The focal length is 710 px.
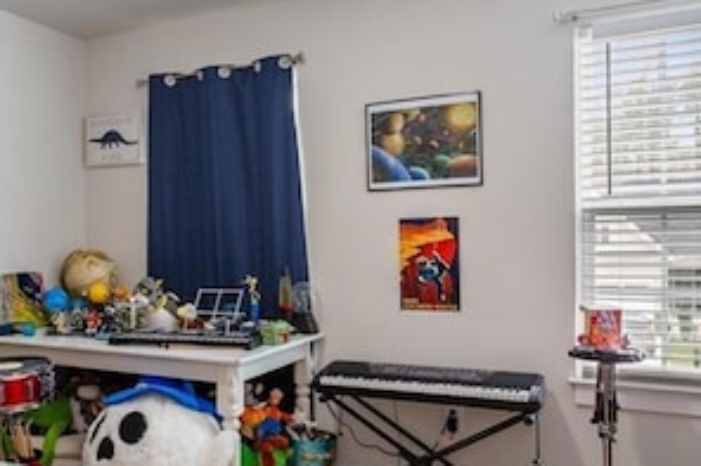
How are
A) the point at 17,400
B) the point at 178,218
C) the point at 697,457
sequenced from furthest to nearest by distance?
the point at 178,218 > the point at 697,457 > the point at 17,400

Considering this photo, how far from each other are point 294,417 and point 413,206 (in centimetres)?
111

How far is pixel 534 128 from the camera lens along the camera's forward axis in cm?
319

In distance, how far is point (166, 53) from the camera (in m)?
3.76

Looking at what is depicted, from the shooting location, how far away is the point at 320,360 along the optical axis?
348 centimetres

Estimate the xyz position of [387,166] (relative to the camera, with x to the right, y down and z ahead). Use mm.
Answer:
(141, -304, 3384)

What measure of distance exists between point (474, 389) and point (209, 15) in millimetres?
2255

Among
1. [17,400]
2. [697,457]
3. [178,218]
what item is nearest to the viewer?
[17,400]

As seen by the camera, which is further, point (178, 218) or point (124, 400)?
point (178, 218)

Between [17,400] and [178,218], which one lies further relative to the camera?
[178,218]

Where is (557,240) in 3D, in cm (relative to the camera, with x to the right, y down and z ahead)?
(81, 3, 317)

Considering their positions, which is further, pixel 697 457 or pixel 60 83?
pixel 60 83

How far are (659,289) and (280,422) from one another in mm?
1627

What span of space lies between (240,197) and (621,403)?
1852 mm

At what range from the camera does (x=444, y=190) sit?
3.32m

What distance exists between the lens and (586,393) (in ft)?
10.3

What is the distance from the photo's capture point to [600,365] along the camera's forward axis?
2732 millimetres

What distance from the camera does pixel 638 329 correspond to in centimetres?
315

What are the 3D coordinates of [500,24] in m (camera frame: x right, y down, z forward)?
(0.60, -0.88, 3.23)

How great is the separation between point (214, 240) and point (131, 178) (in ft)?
2.19

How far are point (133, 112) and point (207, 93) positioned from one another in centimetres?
52

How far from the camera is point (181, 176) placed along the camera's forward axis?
3619mm

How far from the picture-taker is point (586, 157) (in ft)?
10.5
